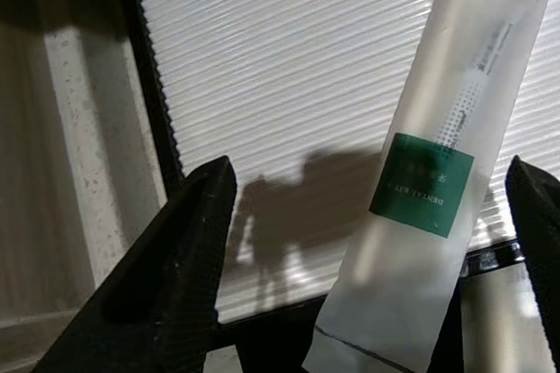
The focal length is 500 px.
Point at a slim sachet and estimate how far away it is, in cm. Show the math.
Location: (445, 148)
Endpoints: (387, 137), (491, 171)
Size in pixels = √((491 − 387)² + (171 − 137)²) = 109 px
Actual size ≈ 3.6 cm
Distance = focal length × actual size / size in pixels = 500 × 3.6 / 109 = 16.5 cm
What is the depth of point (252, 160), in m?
0.188
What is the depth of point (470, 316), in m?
0.207
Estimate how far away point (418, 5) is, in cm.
17.8
